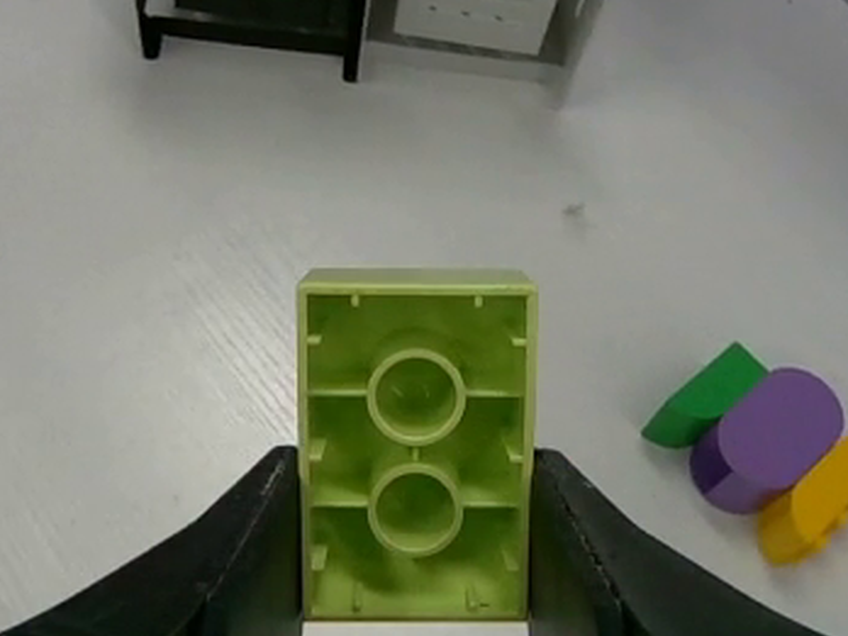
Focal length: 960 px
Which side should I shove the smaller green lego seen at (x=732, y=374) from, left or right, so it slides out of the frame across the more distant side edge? Right
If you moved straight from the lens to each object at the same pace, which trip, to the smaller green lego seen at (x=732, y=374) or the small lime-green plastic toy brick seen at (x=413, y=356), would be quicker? The small lime-green plastic toy brick
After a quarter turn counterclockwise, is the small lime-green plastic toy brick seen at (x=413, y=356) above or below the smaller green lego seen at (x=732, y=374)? Below
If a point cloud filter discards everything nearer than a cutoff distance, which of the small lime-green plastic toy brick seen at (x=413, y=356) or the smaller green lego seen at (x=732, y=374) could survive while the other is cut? The smaller green lego
